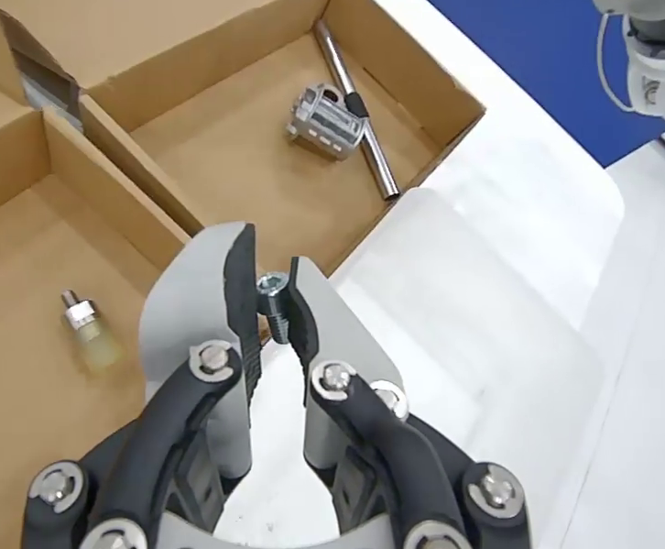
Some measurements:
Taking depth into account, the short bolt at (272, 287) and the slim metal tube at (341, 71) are 15.8 inches apart.
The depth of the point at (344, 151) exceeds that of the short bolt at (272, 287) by 11.2 inches.
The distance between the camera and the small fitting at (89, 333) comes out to 10.5 inches.
